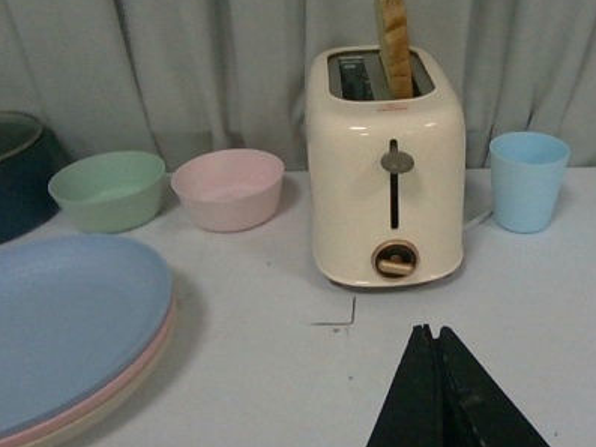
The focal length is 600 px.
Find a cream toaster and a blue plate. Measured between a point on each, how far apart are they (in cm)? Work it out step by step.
Cream toaster: at (386, 158), depth ≈ 44.2 cm
Blue plate: at (14, 338), depth ≈ 47.6 cm
Offset in the image plane ≈ 32.9 cm
Depth offset = 47.6 - 44.2 = 3.4 cm
Total distance = √(offset in the image plane² + depth offset²) = √(32.9² + 3.4²) = 33.1 cm
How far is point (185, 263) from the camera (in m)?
0.577
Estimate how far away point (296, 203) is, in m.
0.669
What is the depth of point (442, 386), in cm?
8.2
